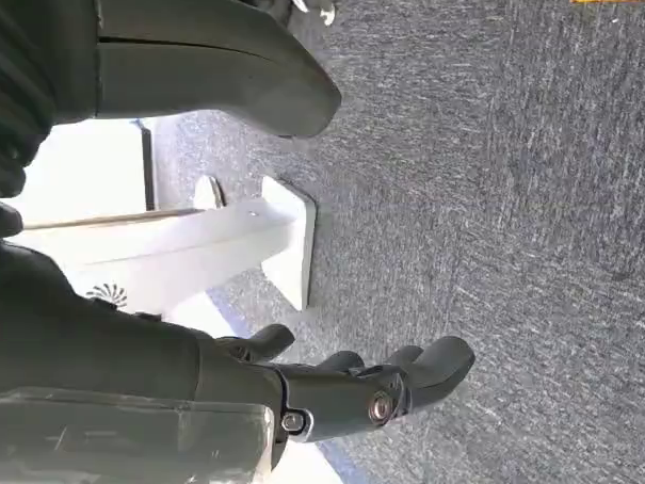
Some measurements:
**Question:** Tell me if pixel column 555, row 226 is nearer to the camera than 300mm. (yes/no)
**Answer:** no

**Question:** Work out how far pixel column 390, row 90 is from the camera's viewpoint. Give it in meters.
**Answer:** 0.75m

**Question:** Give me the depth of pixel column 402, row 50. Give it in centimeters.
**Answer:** 72cm

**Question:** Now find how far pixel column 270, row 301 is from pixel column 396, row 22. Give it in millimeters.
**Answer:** 818mm

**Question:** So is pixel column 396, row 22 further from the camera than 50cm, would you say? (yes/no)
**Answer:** yes

